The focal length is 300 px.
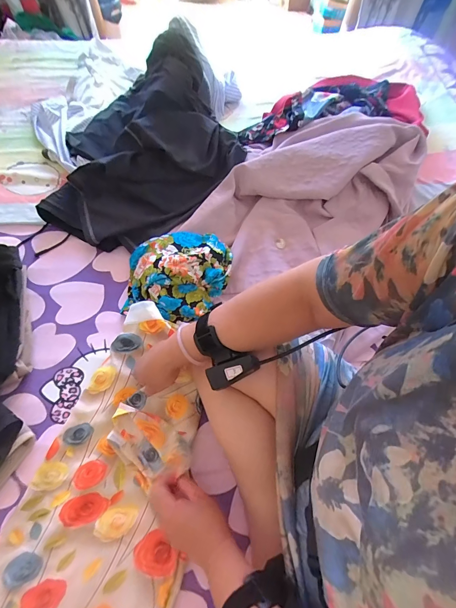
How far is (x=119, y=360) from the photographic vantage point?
21.16 inches

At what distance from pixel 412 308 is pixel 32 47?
165.3cm

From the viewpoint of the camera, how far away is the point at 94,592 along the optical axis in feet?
1.377

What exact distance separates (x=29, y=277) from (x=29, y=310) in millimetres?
86

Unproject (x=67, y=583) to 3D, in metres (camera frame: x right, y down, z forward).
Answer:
(-0.224, 0.391, 0.426)

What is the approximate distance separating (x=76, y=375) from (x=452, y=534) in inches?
21.80

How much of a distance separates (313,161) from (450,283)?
1.705 feet

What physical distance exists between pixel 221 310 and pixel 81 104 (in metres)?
0.953

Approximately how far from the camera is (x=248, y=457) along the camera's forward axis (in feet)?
1.413

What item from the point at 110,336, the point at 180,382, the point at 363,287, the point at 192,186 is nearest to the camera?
the point at 363,287

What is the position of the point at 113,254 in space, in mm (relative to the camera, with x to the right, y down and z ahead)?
(-254, -110, 674)

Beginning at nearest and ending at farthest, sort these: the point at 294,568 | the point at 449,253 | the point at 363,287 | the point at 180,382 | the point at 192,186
1. the point at 449,253
2. the point at 363,287
3. the point at 294,568
4. the point at 180,382
5. the point at 192,186

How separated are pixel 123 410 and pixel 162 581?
9.41 inches

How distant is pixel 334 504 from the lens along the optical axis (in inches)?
10.92

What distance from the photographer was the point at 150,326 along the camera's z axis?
1.769 feet

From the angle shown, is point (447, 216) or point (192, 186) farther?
point (192, 186)

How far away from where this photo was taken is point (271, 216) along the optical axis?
0.673 meters

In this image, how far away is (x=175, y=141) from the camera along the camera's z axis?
2.399ft

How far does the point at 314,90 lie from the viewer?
0.820 metres

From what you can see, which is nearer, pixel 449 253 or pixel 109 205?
pixel 449 253

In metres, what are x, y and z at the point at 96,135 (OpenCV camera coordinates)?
(-0.322, -0.411, 0.743)

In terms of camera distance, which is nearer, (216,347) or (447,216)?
(447,216)

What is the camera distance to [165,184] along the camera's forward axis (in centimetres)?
67.7
